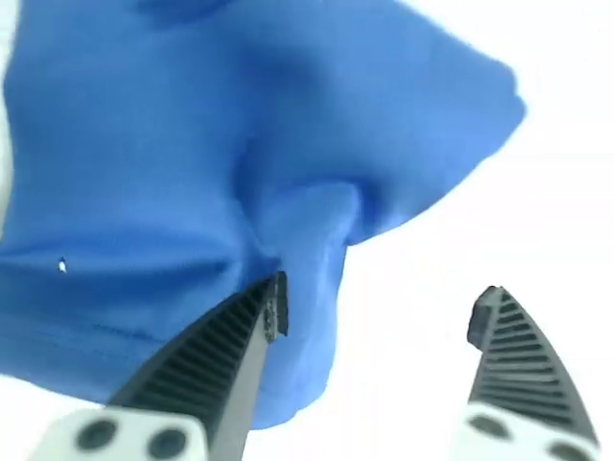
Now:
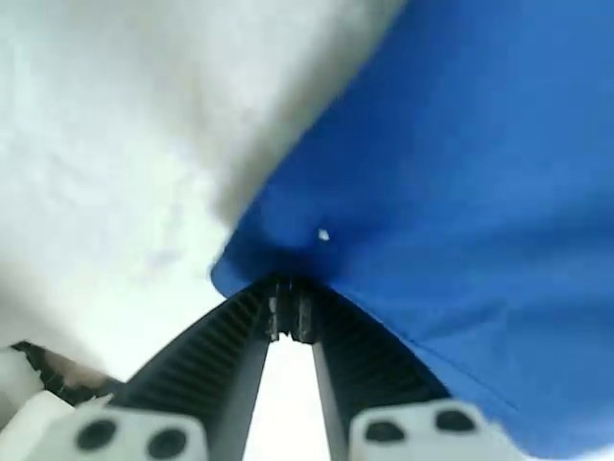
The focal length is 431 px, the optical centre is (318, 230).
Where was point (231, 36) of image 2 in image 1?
out of view
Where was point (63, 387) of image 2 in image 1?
out of view
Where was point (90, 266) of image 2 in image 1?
out of view
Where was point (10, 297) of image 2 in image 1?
out of view
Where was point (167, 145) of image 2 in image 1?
out of view
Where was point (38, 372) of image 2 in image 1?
out of view
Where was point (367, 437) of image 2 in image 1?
on the gripper
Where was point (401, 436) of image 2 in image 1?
on the gripper
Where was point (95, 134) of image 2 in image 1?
out of view
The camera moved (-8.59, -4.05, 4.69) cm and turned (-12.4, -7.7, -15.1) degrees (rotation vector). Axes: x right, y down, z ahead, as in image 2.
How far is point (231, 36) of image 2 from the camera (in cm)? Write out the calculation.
In image 1: out of view, so can't triangulate
Depth: about 10.7 cm
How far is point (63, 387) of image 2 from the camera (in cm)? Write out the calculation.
In image 1: out of view, so can't triangulate
Depth: about 22.4 cm
